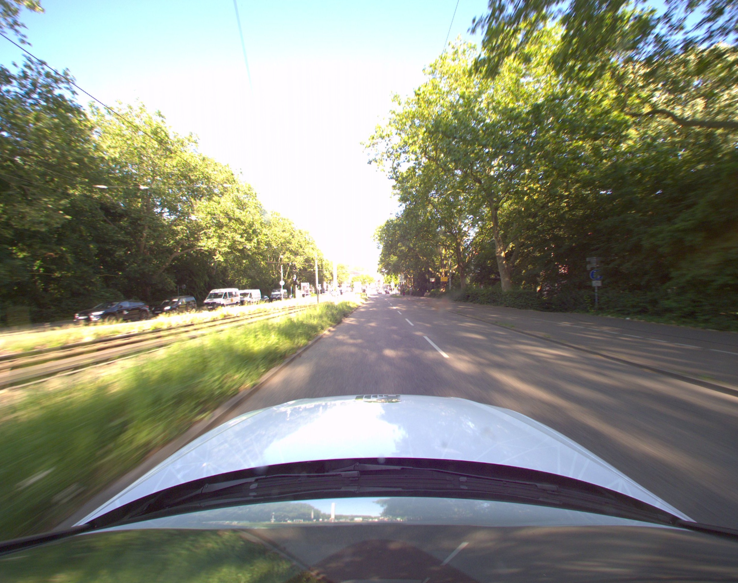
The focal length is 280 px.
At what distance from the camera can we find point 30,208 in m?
14.1

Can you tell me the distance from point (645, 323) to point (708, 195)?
4.37m

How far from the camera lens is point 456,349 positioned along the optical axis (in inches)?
277

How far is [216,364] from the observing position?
455cm

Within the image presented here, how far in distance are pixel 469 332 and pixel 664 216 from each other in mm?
9395

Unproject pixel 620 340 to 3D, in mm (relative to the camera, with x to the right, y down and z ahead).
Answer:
(6594, 1352, 7399)

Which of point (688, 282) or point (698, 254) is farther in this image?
point (688, 282)

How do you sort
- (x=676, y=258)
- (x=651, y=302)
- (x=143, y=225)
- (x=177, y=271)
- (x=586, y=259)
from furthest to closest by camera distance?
(x=177, y=271) → (x=143, y=225) → (x=586, y=259) → (x=651, y=302) → (x=676, y=258)

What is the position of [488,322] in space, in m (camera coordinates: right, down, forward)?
(5.40, 1.50, 13.04)

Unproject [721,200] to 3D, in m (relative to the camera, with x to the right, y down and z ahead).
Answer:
(10.35, -2.62, 8.23)

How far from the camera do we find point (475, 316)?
49.5 feet

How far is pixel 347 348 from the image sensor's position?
7.33 metres

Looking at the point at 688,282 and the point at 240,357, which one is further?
the point at 688,282

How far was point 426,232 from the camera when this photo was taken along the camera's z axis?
27.8 metres

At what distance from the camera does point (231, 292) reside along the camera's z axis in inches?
1356

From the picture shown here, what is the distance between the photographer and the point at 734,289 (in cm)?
911

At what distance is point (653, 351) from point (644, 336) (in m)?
2.25

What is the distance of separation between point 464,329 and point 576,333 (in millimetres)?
3567

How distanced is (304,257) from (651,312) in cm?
6500

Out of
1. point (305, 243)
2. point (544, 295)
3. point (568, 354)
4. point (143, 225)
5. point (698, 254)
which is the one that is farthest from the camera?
point (305, 243)

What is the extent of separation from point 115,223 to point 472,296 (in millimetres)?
35179

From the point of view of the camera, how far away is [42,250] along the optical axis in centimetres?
1896

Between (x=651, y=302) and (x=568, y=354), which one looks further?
(x=651, y=302)
